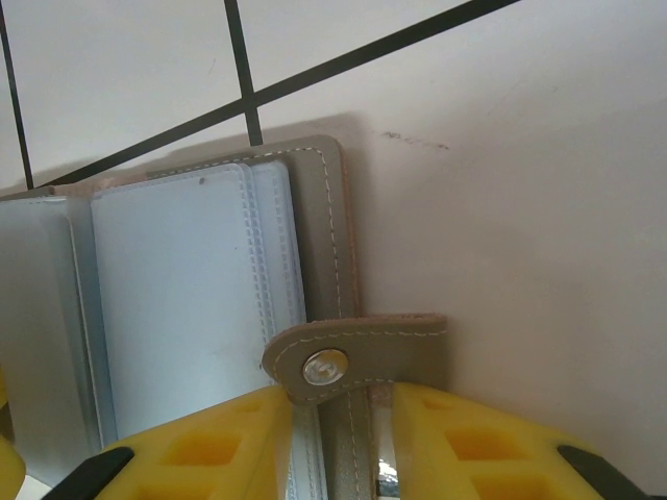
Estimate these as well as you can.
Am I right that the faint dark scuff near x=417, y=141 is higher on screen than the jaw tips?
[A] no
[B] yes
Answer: [B] yes
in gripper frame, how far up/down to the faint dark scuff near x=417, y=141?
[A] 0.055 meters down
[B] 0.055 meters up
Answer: [B] 0.055 meters up
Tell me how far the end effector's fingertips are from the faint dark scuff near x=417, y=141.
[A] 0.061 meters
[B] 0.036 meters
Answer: [A] 0.061 meters
